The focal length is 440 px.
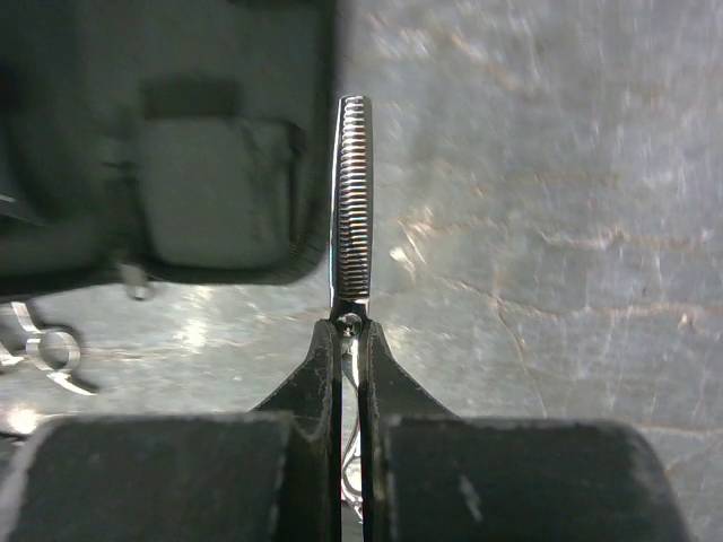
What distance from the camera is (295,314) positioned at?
0.232m

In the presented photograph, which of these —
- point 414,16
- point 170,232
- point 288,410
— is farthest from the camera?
point 170,232

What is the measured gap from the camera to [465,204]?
21.9 centimetres

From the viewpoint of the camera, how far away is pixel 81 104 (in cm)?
20.7

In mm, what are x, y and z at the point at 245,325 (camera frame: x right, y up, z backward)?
(-60, -28, -233)

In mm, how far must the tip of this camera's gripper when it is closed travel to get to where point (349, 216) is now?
41

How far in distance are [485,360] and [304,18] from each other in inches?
7.54

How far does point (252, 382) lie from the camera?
0.240 m

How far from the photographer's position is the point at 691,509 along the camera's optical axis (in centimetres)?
26.1

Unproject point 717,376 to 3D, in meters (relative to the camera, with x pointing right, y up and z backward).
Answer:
(0.198, -0.058, -0.242)

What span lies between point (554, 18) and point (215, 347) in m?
0.231

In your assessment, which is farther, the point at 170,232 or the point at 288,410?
the point at 170,232

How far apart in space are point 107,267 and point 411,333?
16.1cm

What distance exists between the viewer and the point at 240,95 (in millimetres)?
205

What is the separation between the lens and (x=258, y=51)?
0.660 feet

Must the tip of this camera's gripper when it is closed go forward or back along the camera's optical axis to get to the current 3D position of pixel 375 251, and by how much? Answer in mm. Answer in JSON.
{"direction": "forward", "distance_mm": 75}

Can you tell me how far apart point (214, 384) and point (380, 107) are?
0.552 feet

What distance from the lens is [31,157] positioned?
0.694 ft

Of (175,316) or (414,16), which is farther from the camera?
(175,316)

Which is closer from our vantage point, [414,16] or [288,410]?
[288,410]

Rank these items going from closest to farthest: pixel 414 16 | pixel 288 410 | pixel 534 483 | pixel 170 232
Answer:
pixel 534 483 → pixel 288 410 → pixel 414 16 → pixel 170 232

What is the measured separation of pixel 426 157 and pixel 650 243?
124mm

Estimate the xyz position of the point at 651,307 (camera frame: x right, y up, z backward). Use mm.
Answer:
(155, -19, -232)

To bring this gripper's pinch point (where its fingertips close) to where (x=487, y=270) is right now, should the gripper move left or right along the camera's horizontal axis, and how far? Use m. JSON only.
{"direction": "right", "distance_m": 0.068}

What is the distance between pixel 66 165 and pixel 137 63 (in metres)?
0.061

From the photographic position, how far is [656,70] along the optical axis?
0.205m

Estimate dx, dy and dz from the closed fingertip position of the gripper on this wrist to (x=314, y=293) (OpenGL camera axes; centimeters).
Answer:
(-2.1, 1.0, -8.0)
